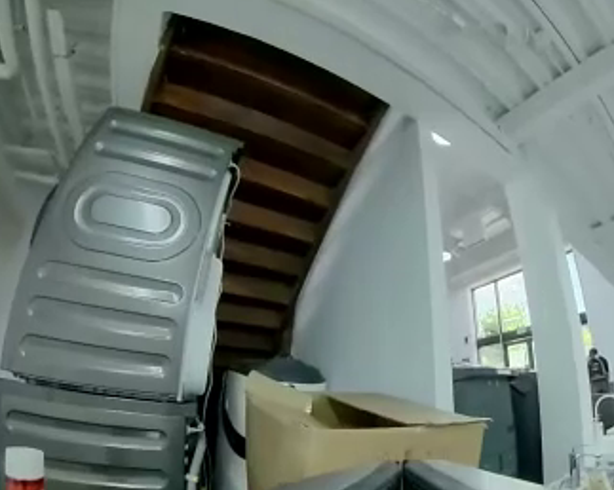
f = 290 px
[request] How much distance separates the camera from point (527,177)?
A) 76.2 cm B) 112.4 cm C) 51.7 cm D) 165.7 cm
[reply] D
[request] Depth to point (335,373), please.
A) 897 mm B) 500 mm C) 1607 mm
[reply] C
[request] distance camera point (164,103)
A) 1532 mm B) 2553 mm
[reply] A
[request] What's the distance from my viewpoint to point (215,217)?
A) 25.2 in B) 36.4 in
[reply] B
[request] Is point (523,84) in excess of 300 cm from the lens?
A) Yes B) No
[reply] B
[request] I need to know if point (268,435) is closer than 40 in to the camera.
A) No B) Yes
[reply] B
